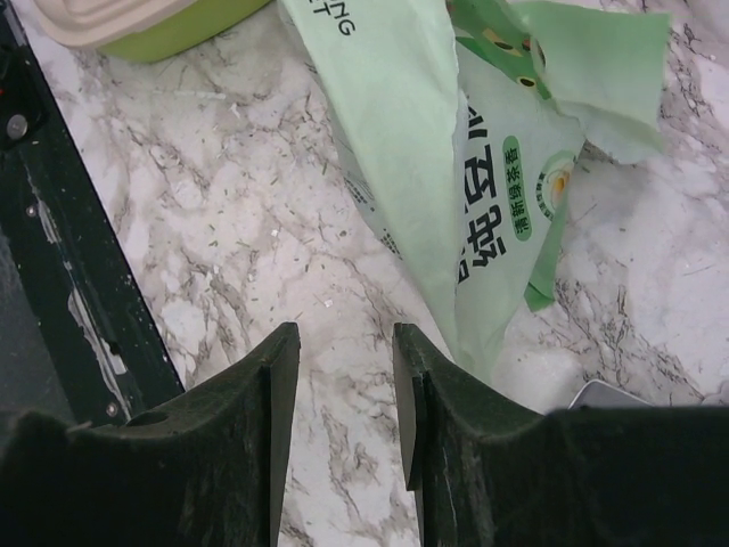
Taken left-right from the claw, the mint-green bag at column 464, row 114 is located 4.8 cm right.
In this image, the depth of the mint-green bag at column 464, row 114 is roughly 18.2 cm.
